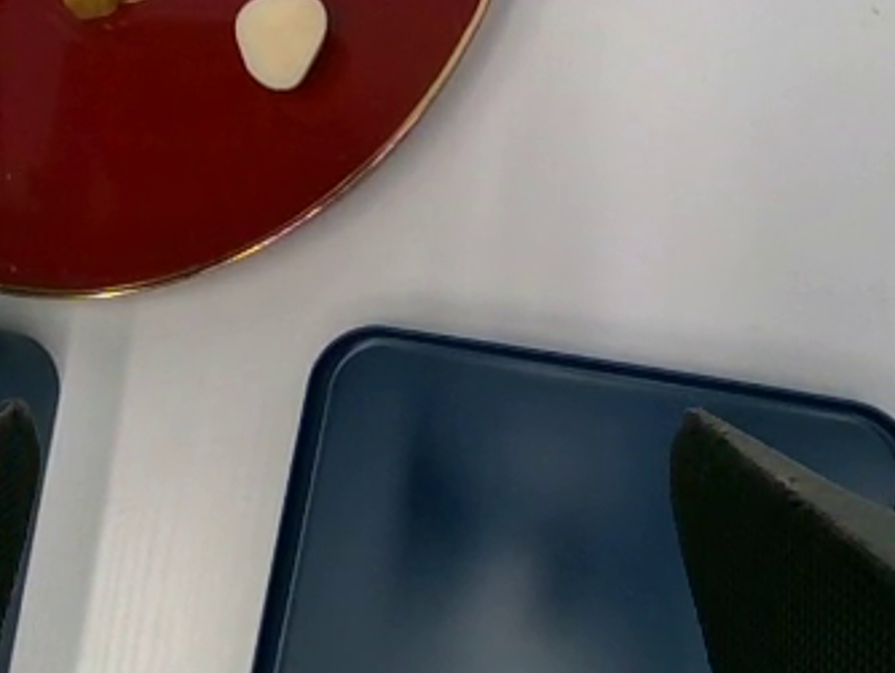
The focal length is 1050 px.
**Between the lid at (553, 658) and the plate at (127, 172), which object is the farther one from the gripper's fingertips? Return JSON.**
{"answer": "plate"}

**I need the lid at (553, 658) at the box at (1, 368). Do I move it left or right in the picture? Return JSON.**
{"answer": "left"}

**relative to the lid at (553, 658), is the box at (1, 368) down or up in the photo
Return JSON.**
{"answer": "up"}

